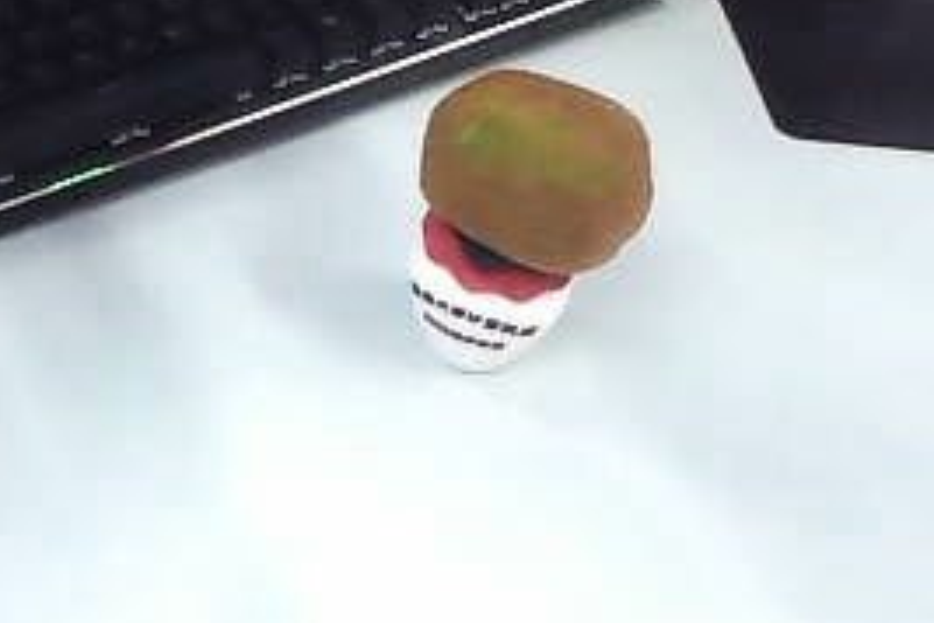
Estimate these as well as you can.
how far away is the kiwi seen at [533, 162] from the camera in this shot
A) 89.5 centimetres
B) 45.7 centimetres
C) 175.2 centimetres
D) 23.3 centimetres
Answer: B
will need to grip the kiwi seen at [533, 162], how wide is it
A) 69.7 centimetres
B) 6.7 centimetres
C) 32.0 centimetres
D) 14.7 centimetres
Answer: B
